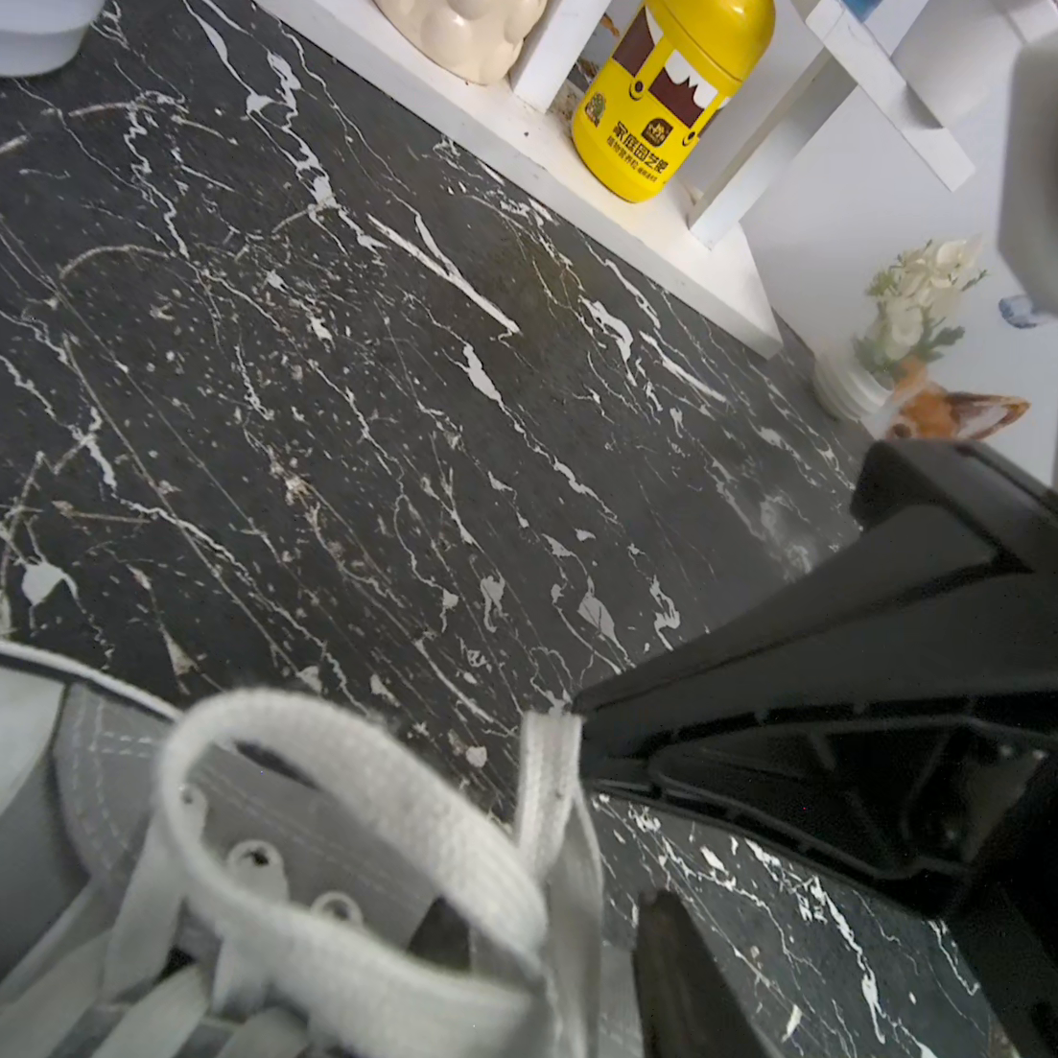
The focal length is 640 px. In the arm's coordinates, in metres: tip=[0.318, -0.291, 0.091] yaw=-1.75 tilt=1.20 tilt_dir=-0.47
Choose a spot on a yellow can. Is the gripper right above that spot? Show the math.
Yellow can: pixel (689, 50)
Going straight down, the gripper lands at: (353, 979)
Error right in the picture ≈ 0.069 m
Error up in the picture ≈ 0.401 m
Picture right, in the arm's axes = (cos(yaw), sin(yaw)) = (cos(-1.75), sin(-1.75)) = (-0.178, -0.984)
Picture up, in the arm's axes = (-sin(yaw), cos(yaw)) = (0.984, -0.178)
Move = error right × picture right + error up × picture up = 0.069 × (-0.178, -0.984) + 0.401 × (0.984, -0.178) = (0.382, -0.139) m
Goal = tip + move = (0.318, -0.291) + (0.382, -0.139) = (0.700, -0.430) m
Length of the move = √(0.382² + (-0.139)²) = 0.407 m
Lined up (within 0.02 m)? 0.407 ≥ 0.02, so no
